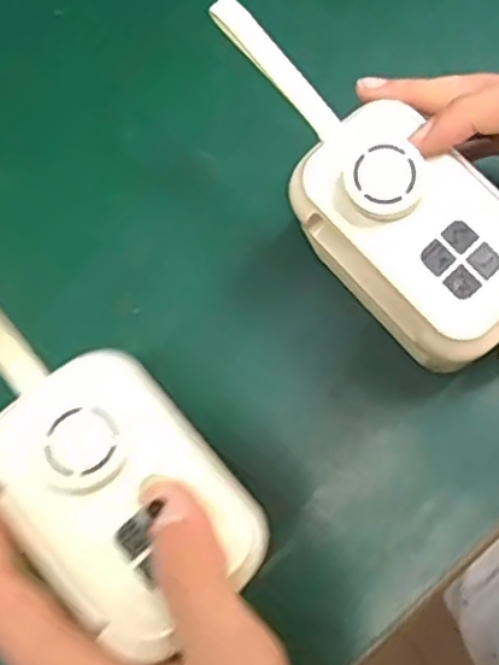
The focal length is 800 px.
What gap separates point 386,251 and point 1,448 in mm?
129

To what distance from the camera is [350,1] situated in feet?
1.191

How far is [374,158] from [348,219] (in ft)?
0.071

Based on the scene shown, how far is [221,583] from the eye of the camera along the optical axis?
24.3 cm

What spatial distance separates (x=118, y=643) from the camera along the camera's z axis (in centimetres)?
25.1

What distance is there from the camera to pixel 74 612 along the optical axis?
0.258 m

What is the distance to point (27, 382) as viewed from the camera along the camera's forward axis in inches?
10.50

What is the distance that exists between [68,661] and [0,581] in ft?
0.098

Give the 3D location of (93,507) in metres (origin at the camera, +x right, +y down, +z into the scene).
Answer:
(-0.043, 0.048, 0.256)

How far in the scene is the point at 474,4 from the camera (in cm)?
36.1

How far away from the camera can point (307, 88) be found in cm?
25.6

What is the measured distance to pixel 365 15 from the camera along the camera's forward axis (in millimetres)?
365

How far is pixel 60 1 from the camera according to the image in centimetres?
38.5

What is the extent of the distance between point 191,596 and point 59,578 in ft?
0.146

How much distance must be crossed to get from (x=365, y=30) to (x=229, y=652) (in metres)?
0.272

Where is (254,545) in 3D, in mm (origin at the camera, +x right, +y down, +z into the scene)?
(4, 61, 259)

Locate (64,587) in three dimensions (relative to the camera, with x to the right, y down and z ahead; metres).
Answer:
(-0.051, 0.070, 0.260)
